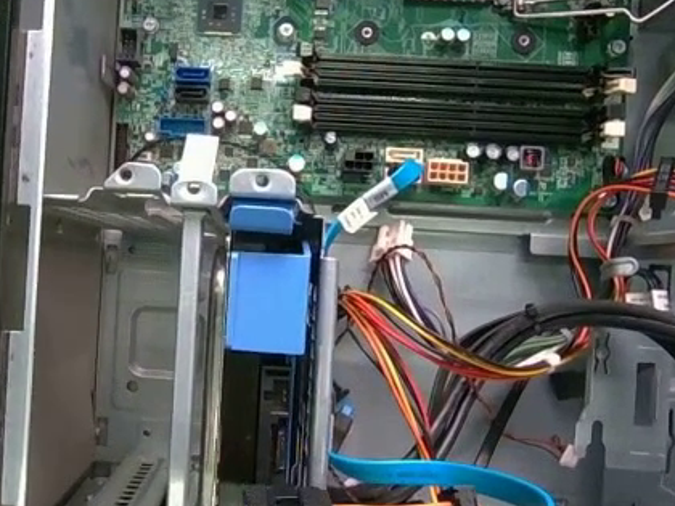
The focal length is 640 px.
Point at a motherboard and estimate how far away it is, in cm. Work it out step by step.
Position in the image: (320, 21)
Edges: (120, 40), (629, 44)
Apparent span = √((629 − 120)² + (44 − 40)²) = 509 px
Real span ≈ 24.2 cm
Distance from the camera = focal length × real span ÷ apparent span = 640 × 24.2 ÷ 509 = 30.4 cm
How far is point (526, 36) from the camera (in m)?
0.301
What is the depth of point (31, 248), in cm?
16.0
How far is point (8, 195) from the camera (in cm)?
15.7
